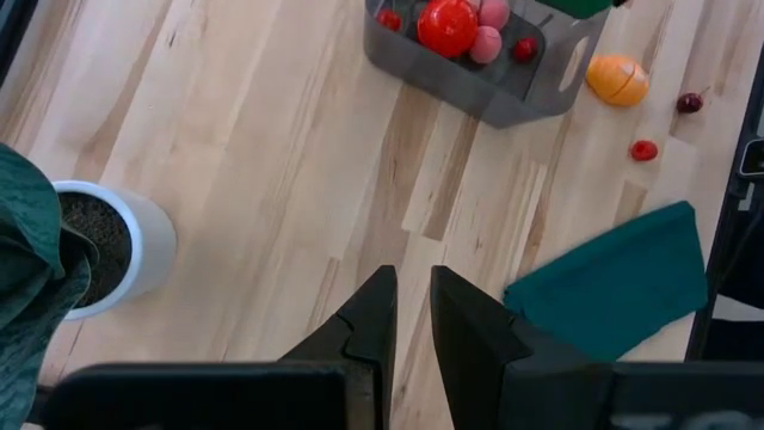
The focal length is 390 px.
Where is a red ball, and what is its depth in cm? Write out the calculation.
Position in the image: (447, 25)
Edges: (418, 29), (476, 29)
Span in the image = 476 − 418 = 58 px
Real span ≈ 5.4 cm
Distance from the camera = focal length × real span ÷ span in the image = 390 × 5.4 ÷ 58 = 36.3 cm
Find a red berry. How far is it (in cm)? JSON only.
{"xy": [642, 148], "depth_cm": 42.2}
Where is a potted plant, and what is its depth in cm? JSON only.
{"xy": [49, 255], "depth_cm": 18.7}
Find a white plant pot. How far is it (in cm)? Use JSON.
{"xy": [147, 220], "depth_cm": 29.0}
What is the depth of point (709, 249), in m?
0.45
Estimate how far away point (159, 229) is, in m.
0.31
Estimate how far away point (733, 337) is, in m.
0.44
